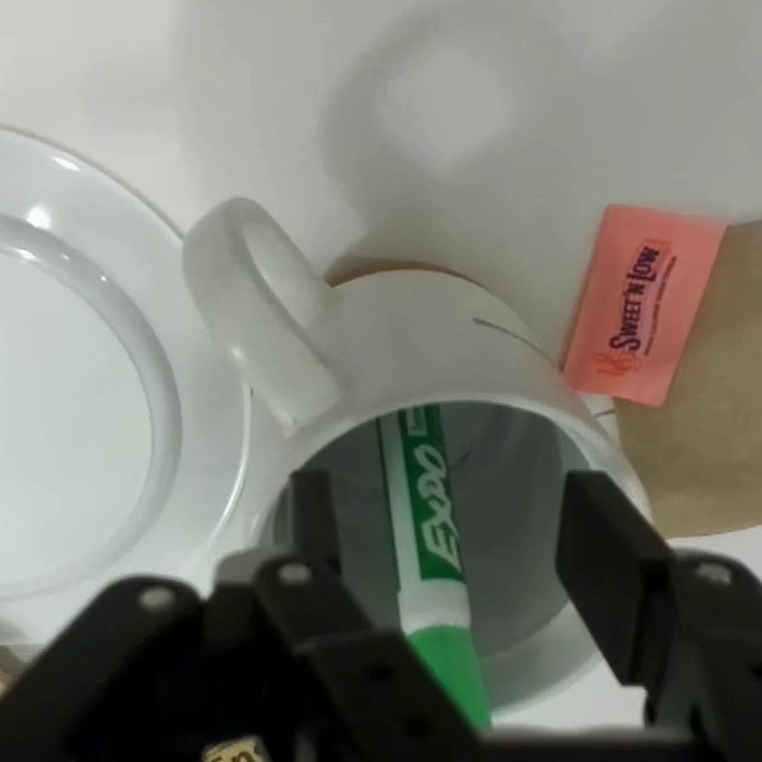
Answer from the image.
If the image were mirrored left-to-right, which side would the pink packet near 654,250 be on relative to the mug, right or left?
left
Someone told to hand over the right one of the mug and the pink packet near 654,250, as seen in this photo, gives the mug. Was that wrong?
yes
